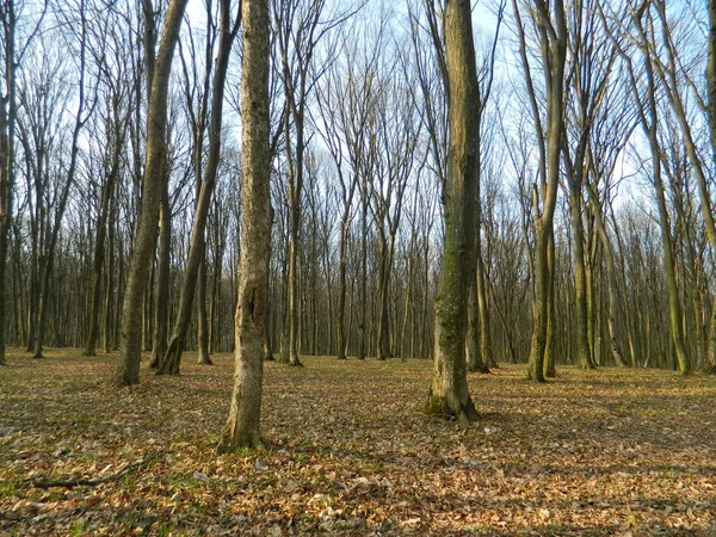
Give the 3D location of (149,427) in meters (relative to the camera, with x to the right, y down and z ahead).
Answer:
(-2.45, 1.88, 5.51)

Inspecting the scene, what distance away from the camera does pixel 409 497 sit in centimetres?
360

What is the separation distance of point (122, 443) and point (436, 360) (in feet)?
12.4

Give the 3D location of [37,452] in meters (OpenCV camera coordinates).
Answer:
(-3.04, 1.75, 4.44)

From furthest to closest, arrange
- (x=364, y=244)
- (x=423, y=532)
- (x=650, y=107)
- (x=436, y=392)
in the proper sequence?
(x=364, y=244), (x=650, y=107), (x=436, y=392), (x=423, y=532)

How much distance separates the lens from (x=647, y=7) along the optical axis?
12797 millimetres

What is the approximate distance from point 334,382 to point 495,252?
21.9 m

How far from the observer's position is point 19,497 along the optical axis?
3.35 m

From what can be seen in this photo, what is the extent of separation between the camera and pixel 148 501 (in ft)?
10.9

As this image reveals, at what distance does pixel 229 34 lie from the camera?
11.0 metres

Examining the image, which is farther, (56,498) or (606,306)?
(606,306)

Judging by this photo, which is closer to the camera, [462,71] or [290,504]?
[290,504]

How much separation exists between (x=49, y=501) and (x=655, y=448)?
5.77 m

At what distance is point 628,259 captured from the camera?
33.6 metres

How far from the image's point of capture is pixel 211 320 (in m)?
22.4

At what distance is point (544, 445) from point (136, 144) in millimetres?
17954

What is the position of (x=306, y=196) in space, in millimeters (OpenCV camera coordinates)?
(-3134, -4359, 28250)

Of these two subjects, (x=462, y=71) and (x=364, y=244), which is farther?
(x=364, y=244)

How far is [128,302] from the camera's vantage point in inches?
324

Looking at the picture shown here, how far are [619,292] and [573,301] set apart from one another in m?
3.23

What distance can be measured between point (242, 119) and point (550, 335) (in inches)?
367

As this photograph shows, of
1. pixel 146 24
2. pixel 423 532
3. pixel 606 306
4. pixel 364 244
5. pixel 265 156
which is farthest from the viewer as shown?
pixel 606 306

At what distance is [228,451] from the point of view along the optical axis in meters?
4.43
